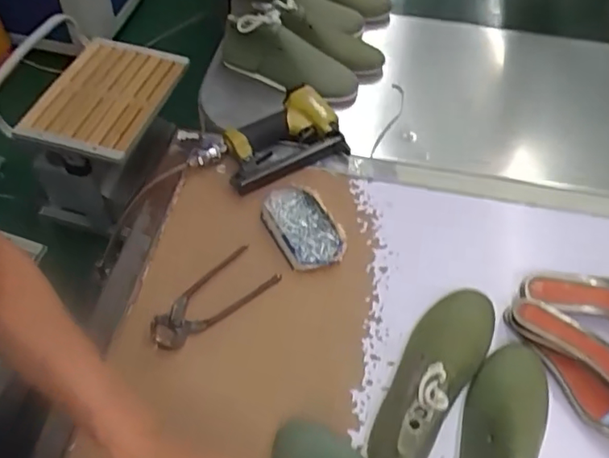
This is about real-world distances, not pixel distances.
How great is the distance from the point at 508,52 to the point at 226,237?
0.68 meters

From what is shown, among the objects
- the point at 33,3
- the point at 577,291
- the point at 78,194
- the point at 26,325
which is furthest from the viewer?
the point at 33,3

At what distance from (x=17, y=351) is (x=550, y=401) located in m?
0.55

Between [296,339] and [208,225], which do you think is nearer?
[296,339]

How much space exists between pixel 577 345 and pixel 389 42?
0.67m

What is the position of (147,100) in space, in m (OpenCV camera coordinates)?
(-0.398, -0.324, 1.432)

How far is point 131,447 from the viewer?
455 millimetres

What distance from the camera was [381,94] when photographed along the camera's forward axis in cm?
101.1

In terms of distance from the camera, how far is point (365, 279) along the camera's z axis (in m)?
0.74

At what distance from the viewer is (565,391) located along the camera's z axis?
64.1 centimetres

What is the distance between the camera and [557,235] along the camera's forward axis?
809 millimetres

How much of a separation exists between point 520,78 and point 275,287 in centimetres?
62.5

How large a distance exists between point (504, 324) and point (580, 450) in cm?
16.3

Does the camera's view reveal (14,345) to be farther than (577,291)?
No

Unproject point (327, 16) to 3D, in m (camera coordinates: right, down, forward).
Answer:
(0.041, -0.380, 1.015)

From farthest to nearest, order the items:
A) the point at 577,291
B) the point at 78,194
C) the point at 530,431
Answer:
the point at 78,194
the point at 577,291
the point at 530,431

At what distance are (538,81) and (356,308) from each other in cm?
59.5

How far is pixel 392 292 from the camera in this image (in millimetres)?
730

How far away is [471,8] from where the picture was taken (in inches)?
51.24

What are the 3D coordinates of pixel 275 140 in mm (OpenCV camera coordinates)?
(-46, -139, 891)

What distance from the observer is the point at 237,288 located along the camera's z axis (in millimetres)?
726

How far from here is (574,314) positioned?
699 millimetres

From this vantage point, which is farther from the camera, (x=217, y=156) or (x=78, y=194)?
(x=78, y=194)
